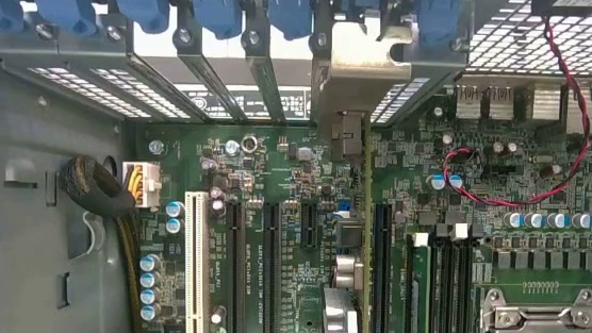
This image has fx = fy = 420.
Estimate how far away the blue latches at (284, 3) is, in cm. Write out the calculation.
Real span ≈ 1.1 cm
Opposite edges: (268, 4), (309, 3)
Span in pixels = √((309 − 268)² + (4 − 3)²) = 41 px
Depth = focal length × real span / span in pixels = 420 × 1.1 / 41 = 11.3 cm
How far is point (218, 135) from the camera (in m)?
0.233
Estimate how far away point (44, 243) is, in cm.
16.2
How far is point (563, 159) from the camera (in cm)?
24.1
